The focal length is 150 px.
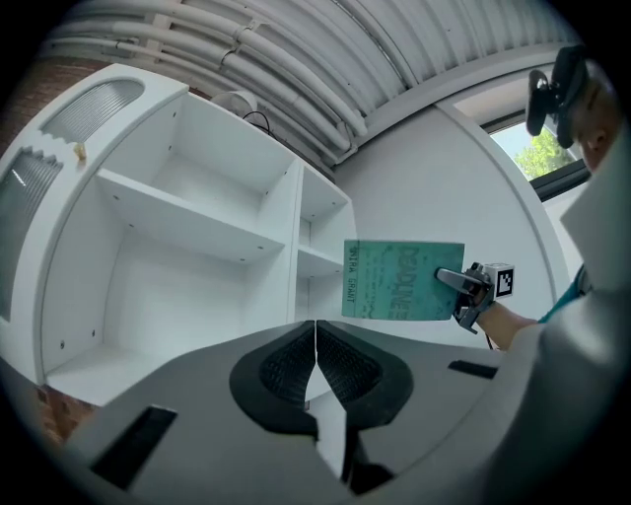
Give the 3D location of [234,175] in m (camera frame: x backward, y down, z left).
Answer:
(-0.478, -0.281, 0.297)

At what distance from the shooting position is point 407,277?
0.27m

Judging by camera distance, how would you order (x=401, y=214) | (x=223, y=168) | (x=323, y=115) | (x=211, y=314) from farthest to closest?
(x=323, y=115) > (x=401, y=214) > (x=223, y=168) > (x=211, y=314)

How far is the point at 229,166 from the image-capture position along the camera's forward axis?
441 millimetres

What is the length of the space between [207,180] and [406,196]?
38.99 inches

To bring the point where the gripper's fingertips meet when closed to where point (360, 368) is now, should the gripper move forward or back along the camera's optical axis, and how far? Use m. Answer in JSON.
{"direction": "back", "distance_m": 0.050}

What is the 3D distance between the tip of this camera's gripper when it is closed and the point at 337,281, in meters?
0.44

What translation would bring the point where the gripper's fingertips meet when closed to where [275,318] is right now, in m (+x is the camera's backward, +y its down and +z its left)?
(-0.165, 0.080, 0.085)

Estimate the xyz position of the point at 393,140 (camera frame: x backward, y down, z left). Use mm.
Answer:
(-933, -870, -623)

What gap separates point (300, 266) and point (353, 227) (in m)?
0.27

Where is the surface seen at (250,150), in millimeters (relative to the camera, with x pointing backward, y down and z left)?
(-398, -318, 201)

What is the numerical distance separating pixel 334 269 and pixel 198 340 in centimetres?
46.6

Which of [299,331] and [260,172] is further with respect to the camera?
[260,172]

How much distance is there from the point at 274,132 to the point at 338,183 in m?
0.67

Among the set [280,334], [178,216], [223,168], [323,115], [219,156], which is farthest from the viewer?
[323,115]

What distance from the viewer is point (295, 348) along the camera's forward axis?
0.245 feet

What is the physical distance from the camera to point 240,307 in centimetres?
42.2

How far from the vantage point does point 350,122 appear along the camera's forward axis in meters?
0.78

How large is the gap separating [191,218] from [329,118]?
141.9 centimetres

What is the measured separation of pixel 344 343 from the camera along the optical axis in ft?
0.24

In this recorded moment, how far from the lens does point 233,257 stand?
40.4 cm

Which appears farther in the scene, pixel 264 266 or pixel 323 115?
pixel 323 115

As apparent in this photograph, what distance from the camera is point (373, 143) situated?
1080 mm

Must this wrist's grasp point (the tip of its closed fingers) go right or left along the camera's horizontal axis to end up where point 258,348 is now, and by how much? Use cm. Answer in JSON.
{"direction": "left", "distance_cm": 3.4}

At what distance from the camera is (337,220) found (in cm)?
64.2

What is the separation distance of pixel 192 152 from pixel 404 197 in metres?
1.03

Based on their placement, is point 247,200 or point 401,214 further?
point 401,214
